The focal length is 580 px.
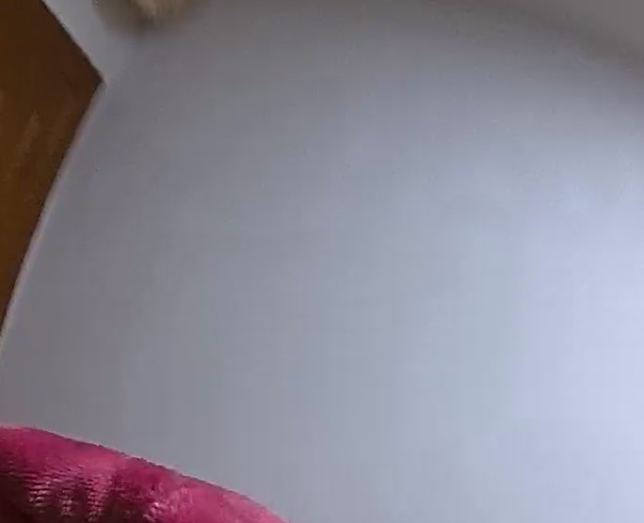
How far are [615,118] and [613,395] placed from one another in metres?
1.020

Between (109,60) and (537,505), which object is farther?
(109,60)

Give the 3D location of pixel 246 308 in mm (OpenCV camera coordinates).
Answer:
(-228, 137, 1762)

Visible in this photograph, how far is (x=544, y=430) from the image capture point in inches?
62.11

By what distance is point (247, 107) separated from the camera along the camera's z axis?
200.5cm

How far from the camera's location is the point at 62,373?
175.8 cm

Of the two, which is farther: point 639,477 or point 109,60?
point 109,60

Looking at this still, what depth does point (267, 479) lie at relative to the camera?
1.594 m

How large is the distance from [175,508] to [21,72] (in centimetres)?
193.4

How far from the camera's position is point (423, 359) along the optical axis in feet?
5.476

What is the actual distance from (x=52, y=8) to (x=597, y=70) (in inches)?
74.53

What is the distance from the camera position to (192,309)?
177.7 cm

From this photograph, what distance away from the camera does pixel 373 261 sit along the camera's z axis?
1779mm

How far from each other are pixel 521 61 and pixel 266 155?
3.209 feet

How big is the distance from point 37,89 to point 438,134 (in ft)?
4.352

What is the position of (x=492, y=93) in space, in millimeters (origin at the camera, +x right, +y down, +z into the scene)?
(574, -625, 1959)

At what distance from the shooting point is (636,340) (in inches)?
64.89

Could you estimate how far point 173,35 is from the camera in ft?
7.084

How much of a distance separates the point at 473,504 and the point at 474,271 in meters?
0.704

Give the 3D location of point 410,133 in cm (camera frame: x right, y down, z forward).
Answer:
(28.4, -44.2, 192.1)
